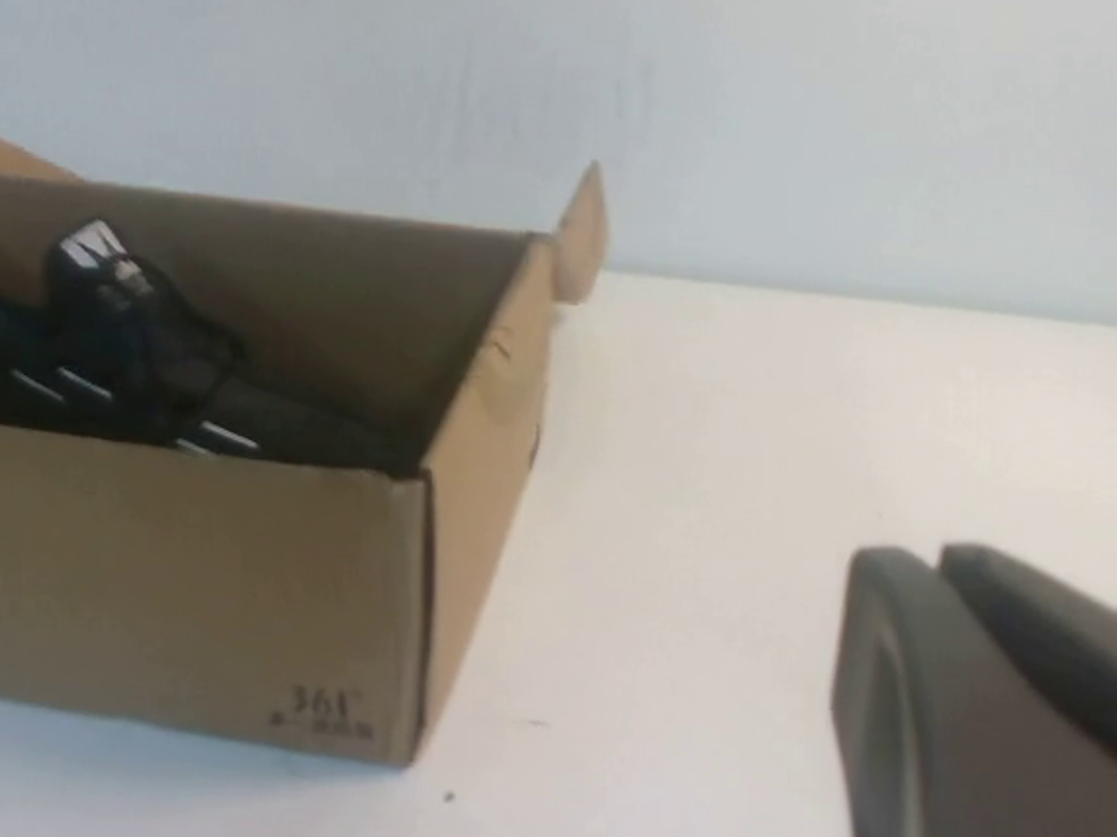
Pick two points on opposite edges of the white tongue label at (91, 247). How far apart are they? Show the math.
Actual span: about 2.1 cm
Edges: (74, 259), (113, 233)
Apparent span = sqrt((113 - 74)^2 + (259 - 233)^2) = 47 px
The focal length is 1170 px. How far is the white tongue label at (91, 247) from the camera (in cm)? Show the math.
Depth = focal length * actual span / apparent span = 1170 * 2.1 / 47 = 52.3 cm
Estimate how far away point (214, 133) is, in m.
0.811
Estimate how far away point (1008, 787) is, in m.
0.067
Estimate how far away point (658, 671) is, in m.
0.455
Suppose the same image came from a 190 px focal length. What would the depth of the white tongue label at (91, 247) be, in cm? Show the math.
Depth = focal length * actual span / apparent span = 190 * 2.1 / 47 = 8.5 cm
